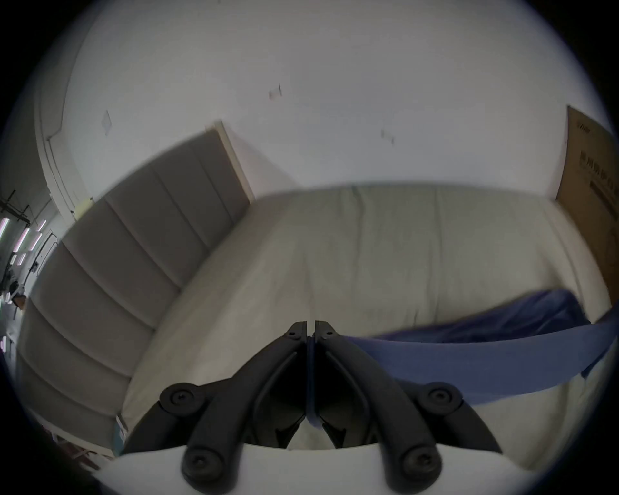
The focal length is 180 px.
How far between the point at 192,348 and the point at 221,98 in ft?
2.64

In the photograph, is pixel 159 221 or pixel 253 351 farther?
pixel 159 221

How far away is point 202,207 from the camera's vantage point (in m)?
0.53

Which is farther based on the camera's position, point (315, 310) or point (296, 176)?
point (296, 176)

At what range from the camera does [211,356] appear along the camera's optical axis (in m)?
0.27

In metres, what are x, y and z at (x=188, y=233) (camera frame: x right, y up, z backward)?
(-0.368, 0.046, -0.477)

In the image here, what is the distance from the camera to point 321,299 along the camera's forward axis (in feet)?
1.00

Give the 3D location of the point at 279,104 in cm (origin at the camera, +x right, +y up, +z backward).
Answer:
(-10.3, 48.7, -49.2)

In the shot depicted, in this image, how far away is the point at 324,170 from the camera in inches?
25.19

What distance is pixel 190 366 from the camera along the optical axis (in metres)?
0.25

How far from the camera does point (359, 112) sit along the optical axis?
45.8 cm

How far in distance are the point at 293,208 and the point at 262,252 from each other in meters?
0.20

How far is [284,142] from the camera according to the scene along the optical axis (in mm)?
594

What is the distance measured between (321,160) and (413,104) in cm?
37.5

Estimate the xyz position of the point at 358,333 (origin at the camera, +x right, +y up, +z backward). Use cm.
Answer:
(7.1, -12.5, -24.5)

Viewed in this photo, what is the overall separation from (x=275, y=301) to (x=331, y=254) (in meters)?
0.15

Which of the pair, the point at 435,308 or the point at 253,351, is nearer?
the point at 435,308

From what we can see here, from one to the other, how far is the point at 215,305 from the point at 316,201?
41.0 cm

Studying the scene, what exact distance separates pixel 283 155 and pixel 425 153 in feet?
1.68

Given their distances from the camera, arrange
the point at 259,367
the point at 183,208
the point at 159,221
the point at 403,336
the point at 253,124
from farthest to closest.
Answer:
the point at 253,124 > the point at 183,208 > the point at 159,221 > the point at 403,336 > the point at 259,367

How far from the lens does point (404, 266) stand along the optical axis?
1.009 feet

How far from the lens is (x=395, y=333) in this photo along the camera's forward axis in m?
0.23

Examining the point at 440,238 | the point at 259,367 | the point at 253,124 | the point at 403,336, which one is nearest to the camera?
the point at 259,367
